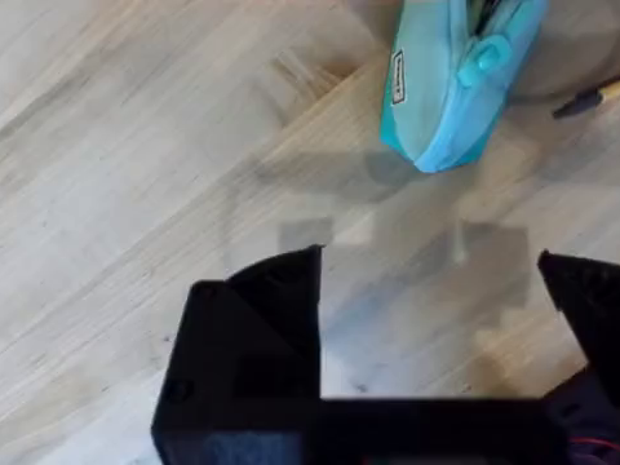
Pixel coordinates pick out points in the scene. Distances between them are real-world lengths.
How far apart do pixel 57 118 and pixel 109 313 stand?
0.530 ft

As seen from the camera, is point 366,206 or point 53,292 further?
point 53,292

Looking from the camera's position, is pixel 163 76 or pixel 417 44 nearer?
pixel 417 44

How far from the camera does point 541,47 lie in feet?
1.140

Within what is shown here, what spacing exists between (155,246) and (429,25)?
0.842 ft

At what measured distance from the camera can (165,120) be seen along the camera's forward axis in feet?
1.227

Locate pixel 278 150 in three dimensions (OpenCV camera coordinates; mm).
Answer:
(-24, -64, 368)

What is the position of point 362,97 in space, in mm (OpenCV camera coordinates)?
(40, -103, 360)

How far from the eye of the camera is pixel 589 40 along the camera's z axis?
0.344m

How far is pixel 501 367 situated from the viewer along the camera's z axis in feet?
1.189

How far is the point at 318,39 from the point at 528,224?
0.701 ft

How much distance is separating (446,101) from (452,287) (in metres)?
0.152

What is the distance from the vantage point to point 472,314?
0.362 m

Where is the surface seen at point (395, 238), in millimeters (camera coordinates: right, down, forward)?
(67, 5, 364)

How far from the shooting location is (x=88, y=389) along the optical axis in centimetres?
39.2

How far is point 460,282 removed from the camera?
1.187 ft

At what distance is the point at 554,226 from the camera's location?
13.93 inches

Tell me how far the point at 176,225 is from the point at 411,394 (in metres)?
0.230

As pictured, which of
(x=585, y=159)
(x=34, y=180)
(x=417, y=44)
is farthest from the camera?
(x=34, y=180)

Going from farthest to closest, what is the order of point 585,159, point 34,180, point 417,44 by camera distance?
point 34,180, point 585,159, point 417,44

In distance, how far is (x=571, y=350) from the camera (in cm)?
35.8

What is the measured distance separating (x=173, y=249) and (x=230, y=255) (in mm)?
46
